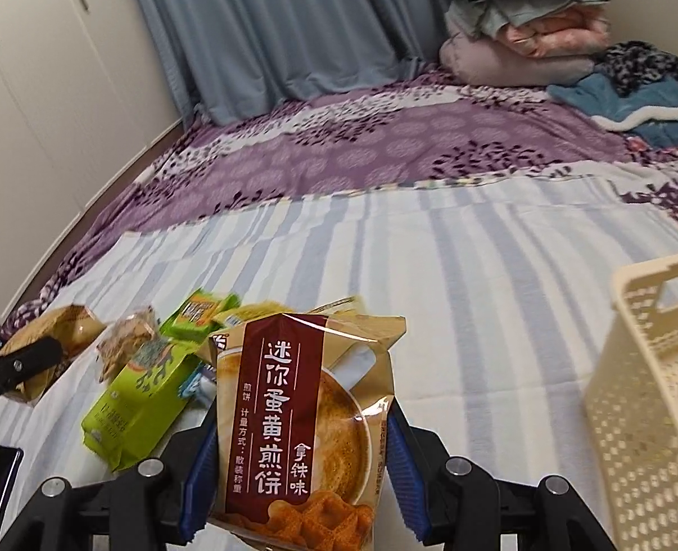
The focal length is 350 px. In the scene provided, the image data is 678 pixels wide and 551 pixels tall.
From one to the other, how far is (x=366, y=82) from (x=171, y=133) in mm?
844

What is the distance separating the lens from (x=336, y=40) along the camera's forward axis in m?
1.164

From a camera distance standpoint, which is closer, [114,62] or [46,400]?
[46,400]

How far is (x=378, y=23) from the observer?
3.499ft

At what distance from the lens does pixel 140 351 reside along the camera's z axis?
0.297 m

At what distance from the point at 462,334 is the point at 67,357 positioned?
0.293m

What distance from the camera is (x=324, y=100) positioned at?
1.254 meters

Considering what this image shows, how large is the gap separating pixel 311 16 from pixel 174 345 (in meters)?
1.371

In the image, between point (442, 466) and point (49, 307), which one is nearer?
point (442, 466)

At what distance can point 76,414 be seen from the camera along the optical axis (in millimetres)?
297

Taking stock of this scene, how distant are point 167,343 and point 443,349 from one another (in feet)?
0.819

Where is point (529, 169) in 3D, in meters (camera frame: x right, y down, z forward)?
(0.393, -0.225, 0.613)

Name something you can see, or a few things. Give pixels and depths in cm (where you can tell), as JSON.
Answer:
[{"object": "latte-biscuit bag", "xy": [301, 435], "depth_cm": 9.0}, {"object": "basket", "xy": [644, 419]}]

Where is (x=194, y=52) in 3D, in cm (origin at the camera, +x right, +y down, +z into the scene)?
(-57.9, -98.0, 116.2)

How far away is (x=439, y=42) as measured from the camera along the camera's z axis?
1202 mm

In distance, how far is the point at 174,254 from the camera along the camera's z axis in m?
0.625

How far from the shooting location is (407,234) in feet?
1.362

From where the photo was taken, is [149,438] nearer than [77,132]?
Yes
